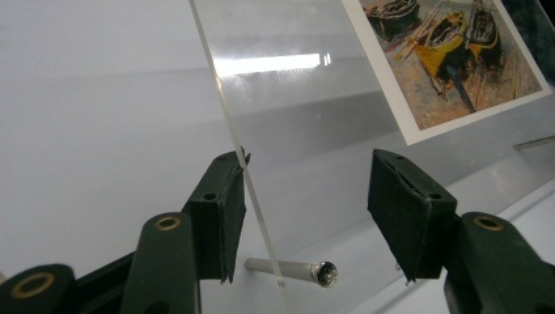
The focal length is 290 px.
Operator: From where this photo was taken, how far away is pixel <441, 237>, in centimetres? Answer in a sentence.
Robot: The camera is separated from pixel <441, 237> by 7.2 centimetres.
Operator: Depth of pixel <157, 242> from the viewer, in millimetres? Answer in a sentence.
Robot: The camera sees pixel <157, 242> at a depth of 61 millimetres.
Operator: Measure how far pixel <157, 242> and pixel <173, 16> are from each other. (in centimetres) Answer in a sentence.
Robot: The straight-line distance between pixel <157, 242> and pixel <173, 16> is 29.5 centimetres.
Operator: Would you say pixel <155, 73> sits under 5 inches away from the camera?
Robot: No
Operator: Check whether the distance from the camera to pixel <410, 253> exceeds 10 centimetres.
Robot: No
